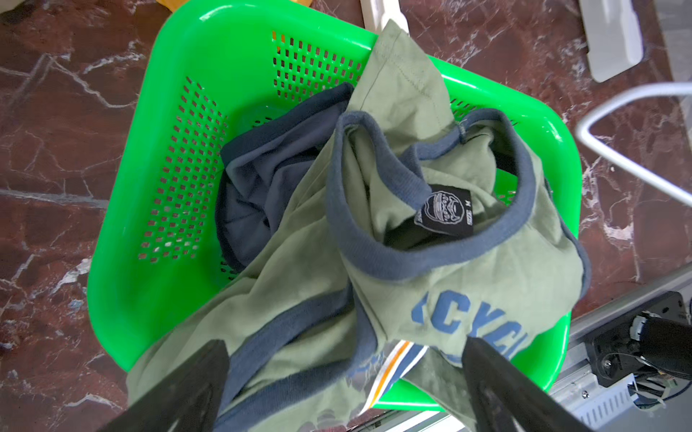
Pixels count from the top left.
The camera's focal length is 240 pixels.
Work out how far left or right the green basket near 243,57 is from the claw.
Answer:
For the green basket: 0.087 meters to the left.
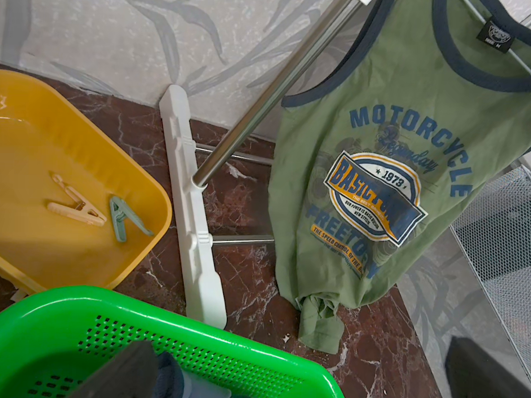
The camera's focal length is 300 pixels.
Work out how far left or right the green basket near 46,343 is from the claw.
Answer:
For the green basket: 0.223 meters to the left.
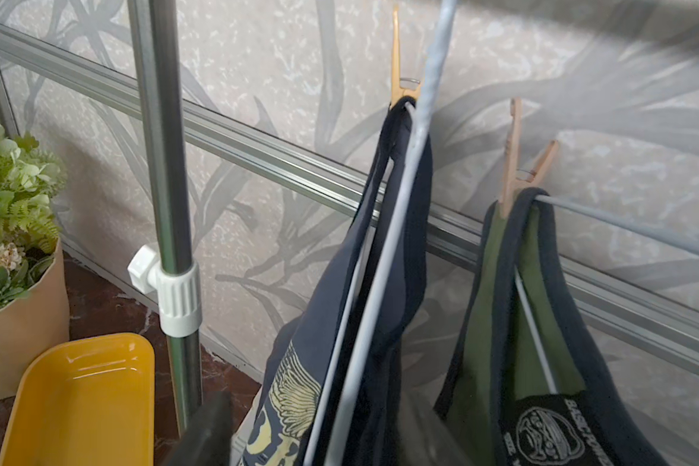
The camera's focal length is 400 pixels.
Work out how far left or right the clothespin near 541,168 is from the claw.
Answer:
For the clothespin near 541,168: 0.178 meters to the right.
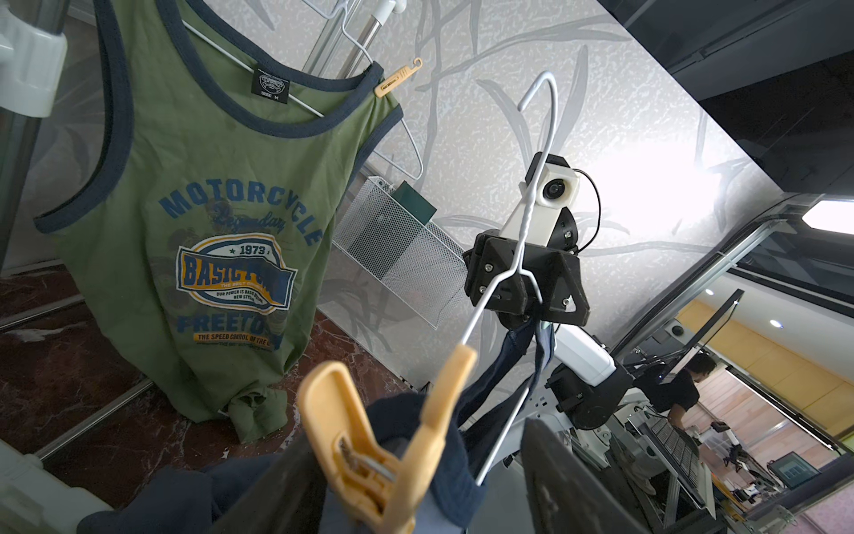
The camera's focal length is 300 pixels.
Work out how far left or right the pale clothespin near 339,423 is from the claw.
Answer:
For the pale clothespin near 339,423: 0.021 meters to the left.
